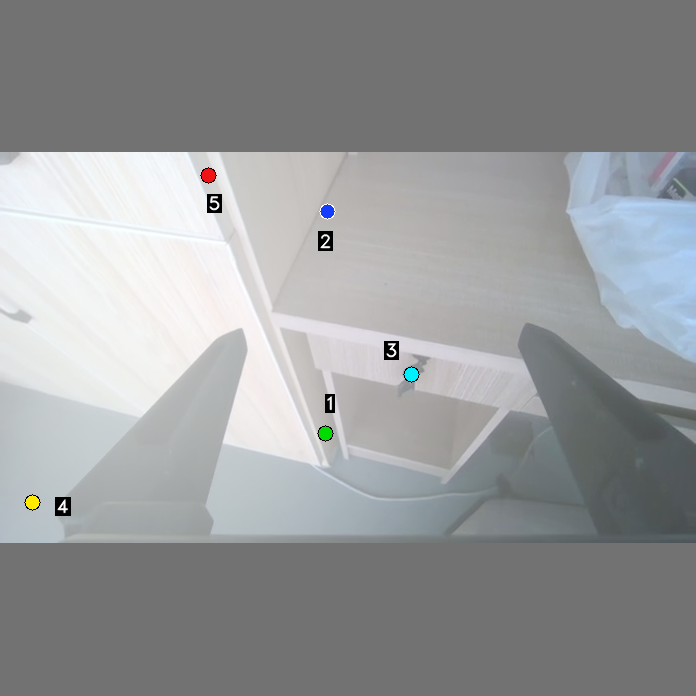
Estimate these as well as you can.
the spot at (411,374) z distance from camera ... 42.8 cm.
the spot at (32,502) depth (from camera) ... 101.8 cm.
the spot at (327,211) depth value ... 49.6 cm.
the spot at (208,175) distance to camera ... 26.5 cm.
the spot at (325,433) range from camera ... 84.7 cm.
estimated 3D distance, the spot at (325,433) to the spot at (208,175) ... 66.7 cm.
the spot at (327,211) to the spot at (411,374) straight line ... 25.7 cm.
